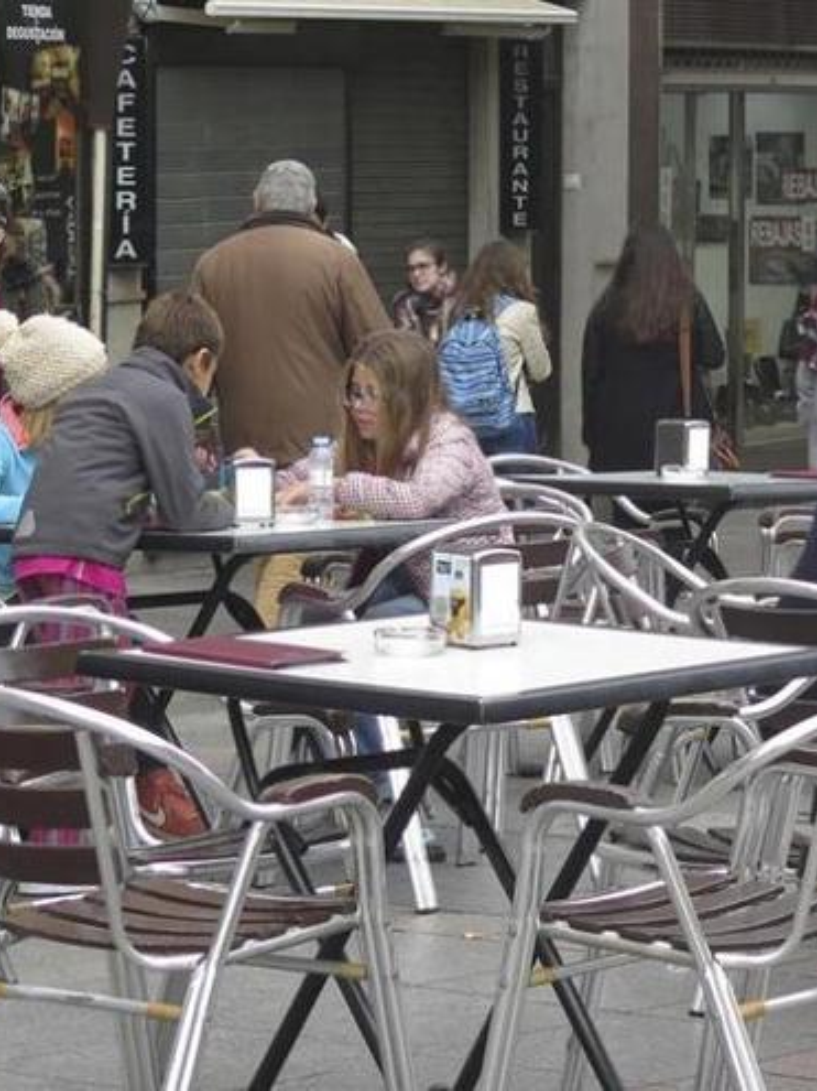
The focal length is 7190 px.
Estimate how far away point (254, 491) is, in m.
18.344
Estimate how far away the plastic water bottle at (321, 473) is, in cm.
1882.8
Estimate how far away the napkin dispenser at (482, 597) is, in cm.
1275.8
